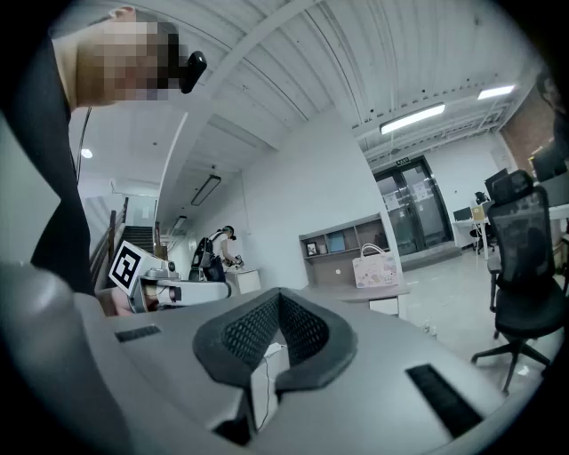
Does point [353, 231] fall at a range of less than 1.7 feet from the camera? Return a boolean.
False
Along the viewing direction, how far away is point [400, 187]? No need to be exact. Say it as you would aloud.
Nine feet
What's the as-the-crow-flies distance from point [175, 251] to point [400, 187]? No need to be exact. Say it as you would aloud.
Twenty-seven feet
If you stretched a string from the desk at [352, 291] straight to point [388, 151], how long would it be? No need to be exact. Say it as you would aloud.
Ten feet
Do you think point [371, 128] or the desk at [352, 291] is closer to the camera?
The desk at [352, 291]
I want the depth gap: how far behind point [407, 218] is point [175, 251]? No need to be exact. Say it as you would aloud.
Seven feet
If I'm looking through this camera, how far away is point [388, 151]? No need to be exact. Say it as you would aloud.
Eight feet
